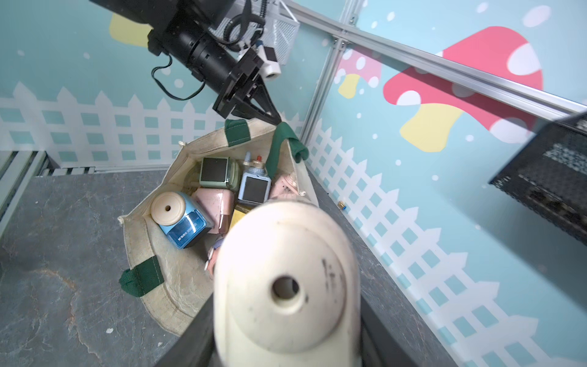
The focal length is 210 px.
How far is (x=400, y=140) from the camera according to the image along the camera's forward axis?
52.9 centimetres

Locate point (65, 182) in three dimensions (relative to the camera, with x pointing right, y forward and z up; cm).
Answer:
(-47.6, 43.8, -1.0)

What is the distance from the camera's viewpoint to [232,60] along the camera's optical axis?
0.304 metres

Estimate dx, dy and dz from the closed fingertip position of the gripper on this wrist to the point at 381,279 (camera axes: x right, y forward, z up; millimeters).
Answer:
(227, 407, -180)

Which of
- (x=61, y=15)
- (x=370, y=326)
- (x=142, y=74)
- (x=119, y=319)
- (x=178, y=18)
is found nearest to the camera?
(x=370, y=326)

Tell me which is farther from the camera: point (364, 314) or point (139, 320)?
point (139, 320)

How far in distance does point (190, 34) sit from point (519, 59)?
52.9cm

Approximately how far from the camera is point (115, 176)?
19.24 inches

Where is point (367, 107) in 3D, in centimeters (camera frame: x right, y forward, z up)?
(23.1, 60.7, 19.4)

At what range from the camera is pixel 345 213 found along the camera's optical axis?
0.690 metres

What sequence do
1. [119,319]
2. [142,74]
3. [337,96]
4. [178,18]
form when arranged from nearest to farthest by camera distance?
[178,18] < [119,319] < [142,74] < [337,96]

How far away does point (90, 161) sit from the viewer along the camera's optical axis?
533 millimetres

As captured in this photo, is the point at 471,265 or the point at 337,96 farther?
the point at 337,96

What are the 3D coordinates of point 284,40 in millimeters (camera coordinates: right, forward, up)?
(-10, 439, 273)

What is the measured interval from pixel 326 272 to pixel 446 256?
0.534m

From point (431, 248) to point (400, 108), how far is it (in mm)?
324

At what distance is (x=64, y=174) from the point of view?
1.526ft

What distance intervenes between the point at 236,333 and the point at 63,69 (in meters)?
0.619

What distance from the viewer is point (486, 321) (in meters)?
0.402

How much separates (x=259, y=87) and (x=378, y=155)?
0.396m

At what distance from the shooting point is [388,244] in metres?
0.569

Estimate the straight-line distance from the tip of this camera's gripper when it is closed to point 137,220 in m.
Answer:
0.271

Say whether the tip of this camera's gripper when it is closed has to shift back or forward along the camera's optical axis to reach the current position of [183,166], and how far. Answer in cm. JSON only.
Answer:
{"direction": "forward", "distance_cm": 22.5}

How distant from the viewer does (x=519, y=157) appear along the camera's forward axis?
231 millimetres

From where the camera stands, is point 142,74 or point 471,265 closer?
point 471,265

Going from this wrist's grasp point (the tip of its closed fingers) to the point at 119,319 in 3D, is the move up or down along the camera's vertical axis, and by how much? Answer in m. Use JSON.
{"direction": "down", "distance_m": 0.146}

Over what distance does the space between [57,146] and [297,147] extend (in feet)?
1.919
